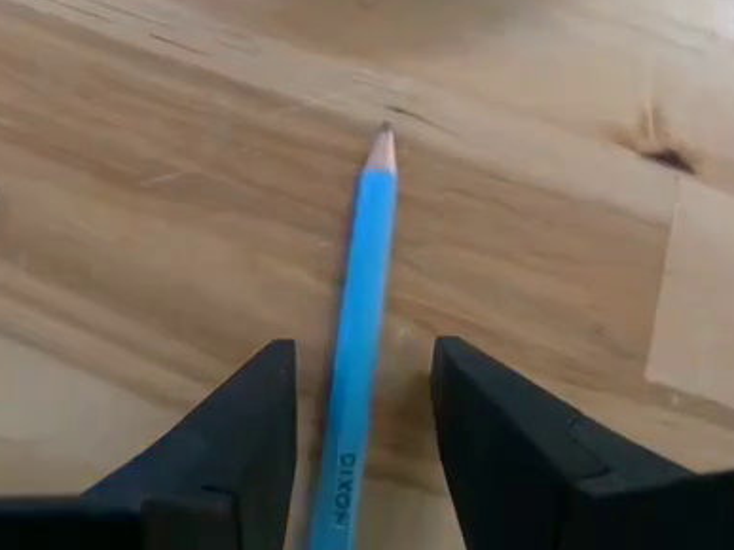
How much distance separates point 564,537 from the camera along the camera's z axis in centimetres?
6.3

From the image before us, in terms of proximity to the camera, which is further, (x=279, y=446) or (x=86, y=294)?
(x=86, y=294)

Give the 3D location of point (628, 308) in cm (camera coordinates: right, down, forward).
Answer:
(5.2, 0.7, 13.0)

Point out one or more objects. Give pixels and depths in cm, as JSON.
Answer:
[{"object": "blue pencil", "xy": [367, 238], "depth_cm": 11.6}]

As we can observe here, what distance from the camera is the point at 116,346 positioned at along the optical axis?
11.1 centimetres

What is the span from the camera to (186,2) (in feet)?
0.41

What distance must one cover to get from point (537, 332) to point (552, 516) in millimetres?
64

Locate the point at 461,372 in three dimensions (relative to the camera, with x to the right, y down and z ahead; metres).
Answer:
(0.013, 0.014, 0.090)

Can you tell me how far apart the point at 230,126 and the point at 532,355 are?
0.07 meters

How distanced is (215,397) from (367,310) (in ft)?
0.13

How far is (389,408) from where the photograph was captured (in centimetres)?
11.5

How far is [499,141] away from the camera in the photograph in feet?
0.43

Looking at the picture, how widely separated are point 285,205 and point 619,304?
7.0 centimetres

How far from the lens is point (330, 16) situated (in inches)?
5.18

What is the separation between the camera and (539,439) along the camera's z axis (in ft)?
0.23

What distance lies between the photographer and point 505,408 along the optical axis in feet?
0.25

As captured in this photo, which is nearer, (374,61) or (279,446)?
(279,446)

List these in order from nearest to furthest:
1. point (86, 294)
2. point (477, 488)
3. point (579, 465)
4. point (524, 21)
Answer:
point (579, 465), point (477, 488), point (86, 294), point (524, 21)
